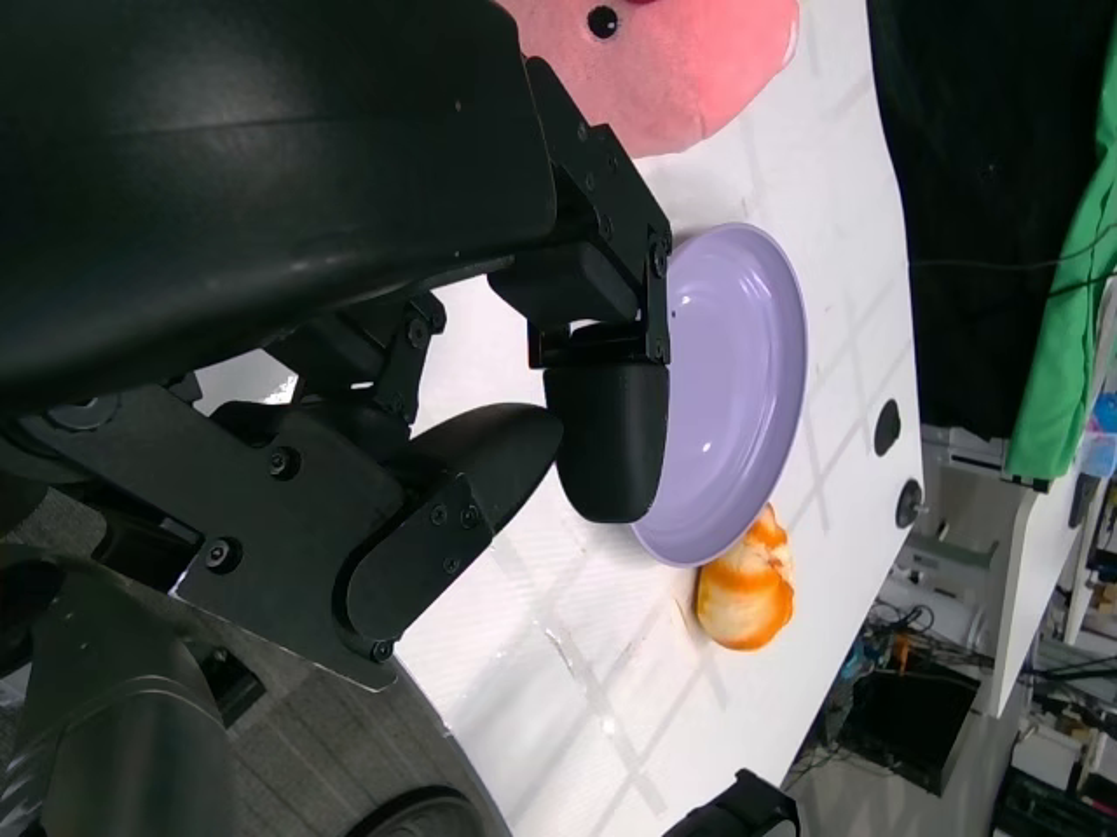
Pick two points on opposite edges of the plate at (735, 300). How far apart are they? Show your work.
Physical size: about 20.2 cm
Edge pixels: (705, 562), (750, 225)
Apparent size = sqrt((750 - 705)^2 + (562 - 225)^2) = 340 px
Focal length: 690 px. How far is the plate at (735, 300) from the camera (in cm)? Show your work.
Distance from the camera = focal length * physical size / apparent size = 690 * 20.2 / 340 = 41.0 cm
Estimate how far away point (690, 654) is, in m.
0.484
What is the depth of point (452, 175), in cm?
7.8
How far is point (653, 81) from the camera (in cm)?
23.3
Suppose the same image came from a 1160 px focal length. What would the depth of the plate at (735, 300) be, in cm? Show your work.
Distance from the camera = focal length * physical size / apparent size = 1160 * 20.2 / 340 = 68.9 cm
